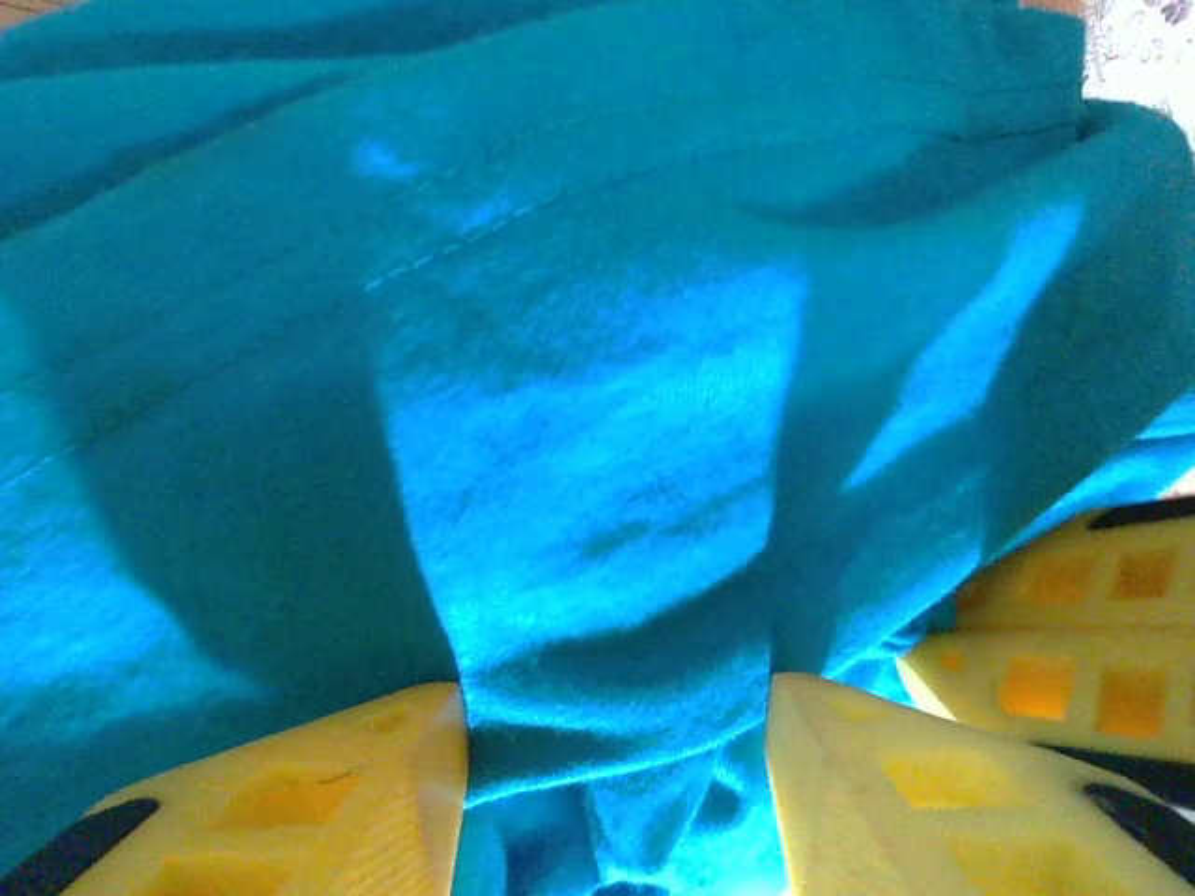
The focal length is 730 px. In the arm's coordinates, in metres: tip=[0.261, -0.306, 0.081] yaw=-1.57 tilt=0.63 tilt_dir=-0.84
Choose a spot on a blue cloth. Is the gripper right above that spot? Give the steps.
Blue cloth: at (590, 363)
Where the gripper would land: (617, 715)
Gap right in the picture ~ -0.007 m
Gap up in the picture ~ 0.045 m
Picture right, in the arm's axes = (cos(yaw), sin(yaw)) = (cos(-1.57), sin(-1.57)) = (0.001, -1.000)
Picture up, in the arm's axes = (-sin(yaw), cos(yaw)) = (1.000, 0.001)
Move = gap right * picture right + gap up * picture up = -0.007 * (0.001, -1.000) + 0.045 * (1.000, 0.001) = (0.045, 0.007) m
Goal = tip + move = (0.261, -0.306) + (0.045, 0.007) = (0.306, -0.299) m
Distance to move = sqrt(0.045**2 + 0.007**2) = 0.046 m
Lined up (within 0.02 m)? 0.046 >= 0.02, so no
